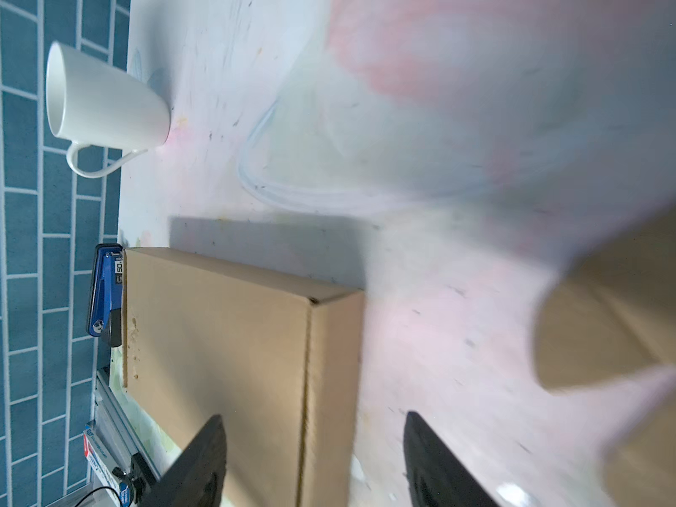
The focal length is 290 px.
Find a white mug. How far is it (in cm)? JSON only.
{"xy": [103, 100], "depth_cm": 28.8}
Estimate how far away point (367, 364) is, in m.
0.199
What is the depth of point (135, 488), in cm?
42.4
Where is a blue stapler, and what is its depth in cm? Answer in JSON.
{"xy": [105, 298], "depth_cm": 45.6}
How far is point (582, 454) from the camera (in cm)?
13.2
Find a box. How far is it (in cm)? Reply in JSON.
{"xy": [226, 343], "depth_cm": 20.5}
